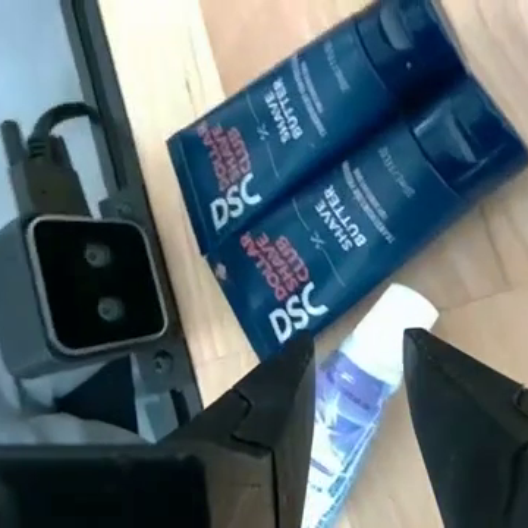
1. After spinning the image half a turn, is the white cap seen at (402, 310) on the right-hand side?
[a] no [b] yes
a
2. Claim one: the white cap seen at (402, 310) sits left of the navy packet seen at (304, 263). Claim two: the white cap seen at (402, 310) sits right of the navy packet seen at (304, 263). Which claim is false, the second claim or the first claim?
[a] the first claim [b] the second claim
a
